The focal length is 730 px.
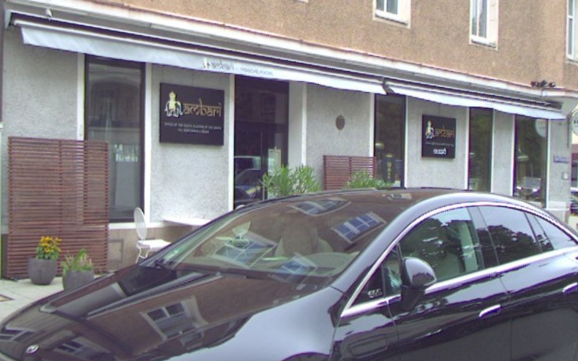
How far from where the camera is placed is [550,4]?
68.6ft

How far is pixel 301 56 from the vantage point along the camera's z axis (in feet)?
45.0

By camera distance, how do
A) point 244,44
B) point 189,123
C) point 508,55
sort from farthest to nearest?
point 508,55 > point 244,44 > point 189,123

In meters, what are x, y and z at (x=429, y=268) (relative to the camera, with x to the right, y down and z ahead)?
(0.86, 0.53, 4.80)

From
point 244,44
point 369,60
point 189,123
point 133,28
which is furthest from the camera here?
point 369,60

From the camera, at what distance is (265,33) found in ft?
41.8

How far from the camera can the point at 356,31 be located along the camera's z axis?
15.0 metres

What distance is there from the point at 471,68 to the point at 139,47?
392 inches

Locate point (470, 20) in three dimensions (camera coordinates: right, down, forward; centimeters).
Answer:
(415, -362, 1806)

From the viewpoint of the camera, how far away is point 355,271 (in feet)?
20.3

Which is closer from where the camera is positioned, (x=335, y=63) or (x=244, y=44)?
(x=244, y=44)

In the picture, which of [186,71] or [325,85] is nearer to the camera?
[186,71]

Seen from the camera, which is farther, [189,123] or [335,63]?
[335,63]

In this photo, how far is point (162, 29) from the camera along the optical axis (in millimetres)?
11259

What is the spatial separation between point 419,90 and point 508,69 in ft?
15.2

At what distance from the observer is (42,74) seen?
31.6ft

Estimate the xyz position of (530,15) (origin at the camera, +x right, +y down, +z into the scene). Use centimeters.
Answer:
(612, -412, 2032)

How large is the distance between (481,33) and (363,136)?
5.46m

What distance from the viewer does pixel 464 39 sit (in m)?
18.0

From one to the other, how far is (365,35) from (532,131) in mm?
8687

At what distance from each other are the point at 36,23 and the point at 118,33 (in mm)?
1466

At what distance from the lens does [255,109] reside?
1570cm

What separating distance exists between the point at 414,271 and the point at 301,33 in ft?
30.9
